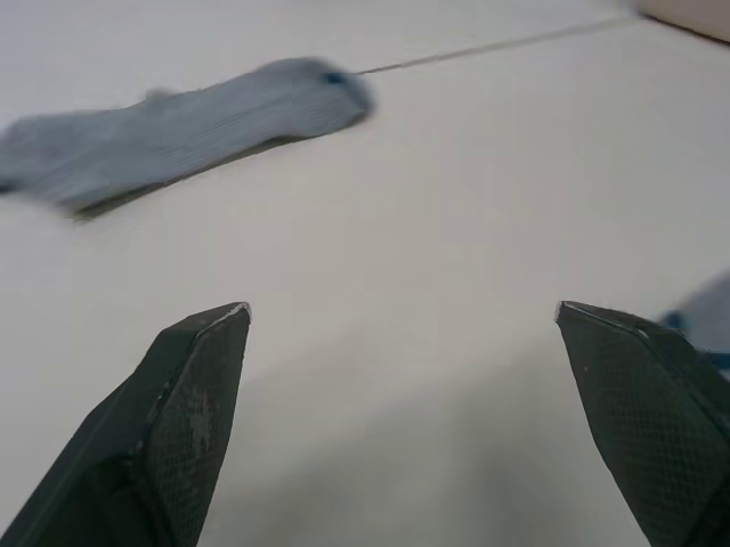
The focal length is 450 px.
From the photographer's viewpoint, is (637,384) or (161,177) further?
(161,177)

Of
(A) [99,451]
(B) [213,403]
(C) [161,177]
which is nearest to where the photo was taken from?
(A) [99,451]

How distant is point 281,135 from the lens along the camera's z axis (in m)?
0.270

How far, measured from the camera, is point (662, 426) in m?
0.065

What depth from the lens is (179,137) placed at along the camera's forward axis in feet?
0.869

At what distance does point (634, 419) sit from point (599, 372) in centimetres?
1.3

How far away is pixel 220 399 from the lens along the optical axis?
81mm

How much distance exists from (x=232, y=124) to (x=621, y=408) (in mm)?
259

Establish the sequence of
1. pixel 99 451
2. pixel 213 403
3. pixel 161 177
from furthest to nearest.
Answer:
1. pixel 161 177
2. pixel 213 403
3. pixel 99 451

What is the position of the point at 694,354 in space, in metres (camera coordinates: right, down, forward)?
(0.050, 0.012, 0.067)

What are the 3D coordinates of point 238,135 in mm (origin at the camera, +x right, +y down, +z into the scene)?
(-74, -81, 263)

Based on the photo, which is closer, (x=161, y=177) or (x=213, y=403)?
(x=213, y=403)

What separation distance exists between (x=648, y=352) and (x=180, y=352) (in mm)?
72

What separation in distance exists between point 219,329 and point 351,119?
0.238m

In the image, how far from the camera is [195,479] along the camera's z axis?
0.223ft

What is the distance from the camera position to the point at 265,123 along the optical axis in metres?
0.275

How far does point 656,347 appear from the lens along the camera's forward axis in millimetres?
69

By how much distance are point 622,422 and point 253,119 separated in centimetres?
26.3

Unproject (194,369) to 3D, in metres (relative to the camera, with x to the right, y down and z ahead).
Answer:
(-0.026, 0.015, 0.069)

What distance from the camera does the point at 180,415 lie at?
2.50 inches

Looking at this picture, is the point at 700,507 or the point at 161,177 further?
the point at 161,177

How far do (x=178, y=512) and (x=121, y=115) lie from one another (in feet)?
0.958

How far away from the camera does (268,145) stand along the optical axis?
0.272m
